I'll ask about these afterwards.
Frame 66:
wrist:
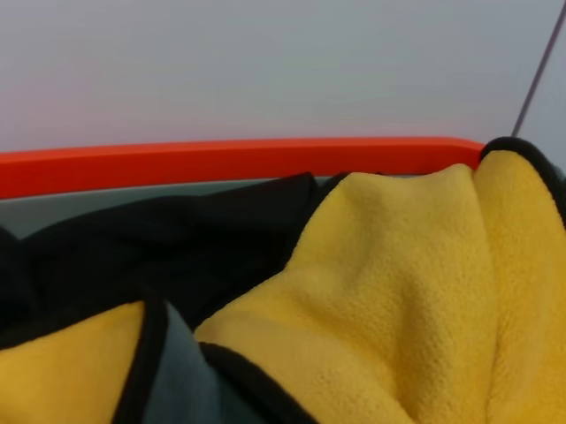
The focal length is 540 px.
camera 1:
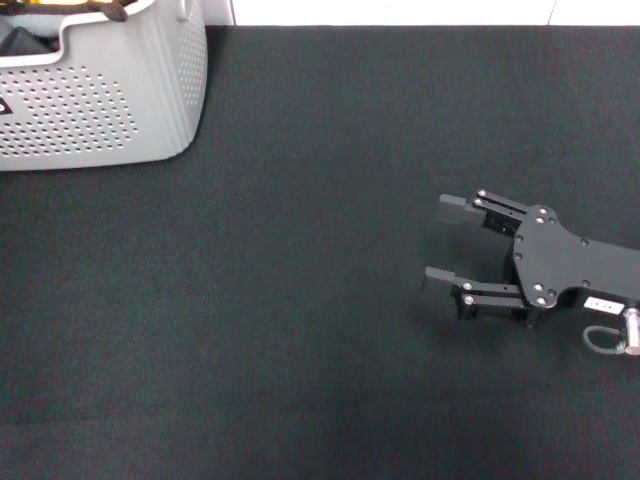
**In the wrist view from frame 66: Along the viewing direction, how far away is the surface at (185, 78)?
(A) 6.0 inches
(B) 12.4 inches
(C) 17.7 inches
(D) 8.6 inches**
B

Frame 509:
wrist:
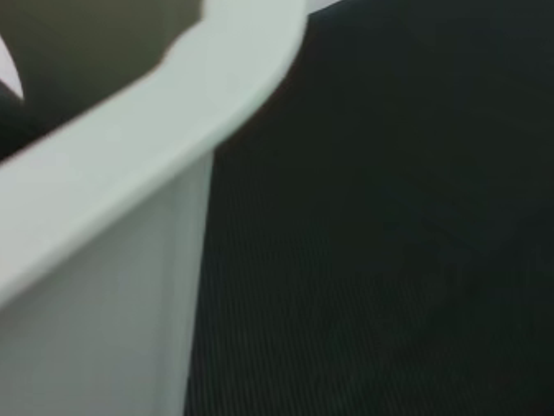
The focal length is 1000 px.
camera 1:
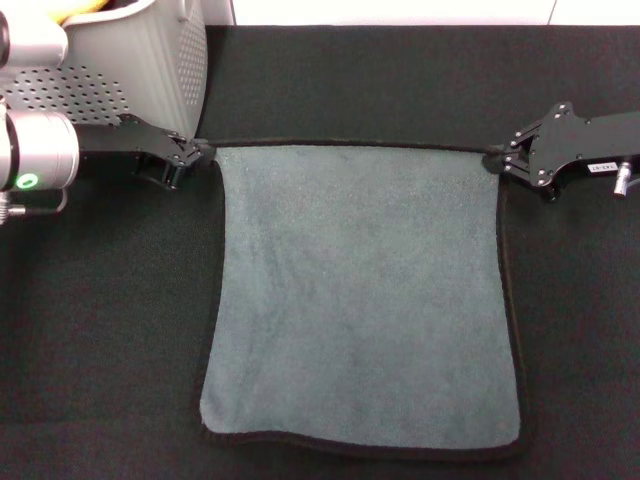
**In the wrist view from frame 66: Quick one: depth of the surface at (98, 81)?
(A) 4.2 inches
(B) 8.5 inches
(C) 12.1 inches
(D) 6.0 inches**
C

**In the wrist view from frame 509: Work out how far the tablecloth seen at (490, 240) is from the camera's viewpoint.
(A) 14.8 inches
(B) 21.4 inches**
A

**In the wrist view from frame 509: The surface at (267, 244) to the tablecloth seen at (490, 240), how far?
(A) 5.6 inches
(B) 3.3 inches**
B

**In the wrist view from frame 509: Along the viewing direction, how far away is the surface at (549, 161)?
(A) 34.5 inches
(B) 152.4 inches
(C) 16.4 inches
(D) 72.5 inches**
C

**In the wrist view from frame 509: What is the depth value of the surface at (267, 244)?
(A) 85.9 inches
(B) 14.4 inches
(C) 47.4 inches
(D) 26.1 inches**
B

